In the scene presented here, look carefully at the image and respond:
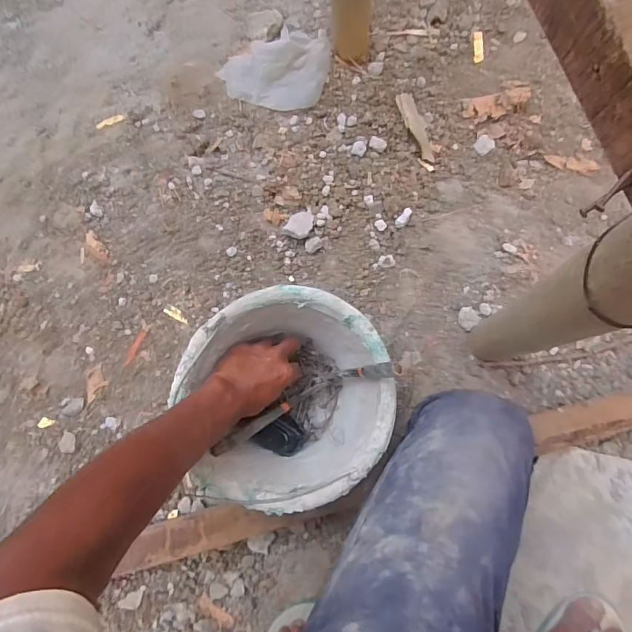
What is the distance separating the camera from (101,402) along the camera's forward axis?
0.690 m

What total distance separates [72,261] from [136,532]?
20.45 inches

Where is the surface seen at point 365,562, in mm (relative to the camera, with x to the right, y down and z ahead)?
(47, 238, 421)

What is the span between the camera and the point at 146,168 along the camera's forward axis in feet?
2.434

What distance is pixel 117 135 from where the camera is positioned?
74.6cm

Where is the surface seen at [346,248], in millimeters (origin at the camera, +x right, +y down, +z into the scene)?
(48, -107, 700)

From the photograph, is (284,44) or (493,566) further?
(284,44)

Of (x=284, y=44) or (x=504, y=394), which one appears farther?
(x=284, y=44)

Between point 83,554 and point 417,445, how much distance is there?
1.085 feet

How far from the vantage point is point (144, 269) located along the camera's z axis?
0.724m

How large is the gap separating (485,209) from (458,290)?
0.139m

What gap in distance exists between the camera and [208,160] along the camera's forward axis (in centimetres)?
74.9

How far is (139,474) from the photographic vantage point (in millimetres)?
349

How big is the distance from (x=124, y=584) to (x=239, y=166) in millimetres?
668

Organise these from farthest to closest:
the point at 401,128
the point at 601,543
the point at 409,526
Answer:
the point at 401,128, the point at 601,543, the point at 409,526

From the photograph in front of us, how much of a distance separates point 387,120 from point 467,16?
225 mm

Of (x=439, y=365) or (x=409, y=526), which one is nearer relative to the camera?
(x=409, y=526)

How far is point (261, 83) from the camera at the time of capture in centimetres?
74.7

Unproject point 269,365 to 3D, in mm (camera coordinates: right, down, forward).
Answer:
(-58, 61, 548)

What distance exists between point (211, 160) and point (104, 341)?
1.141 ft

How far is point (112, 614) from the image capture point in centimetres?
62.3

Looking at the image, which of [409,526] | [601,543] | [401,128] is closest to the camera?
[409,526]

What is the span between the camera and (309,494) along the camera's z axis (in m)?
0.495
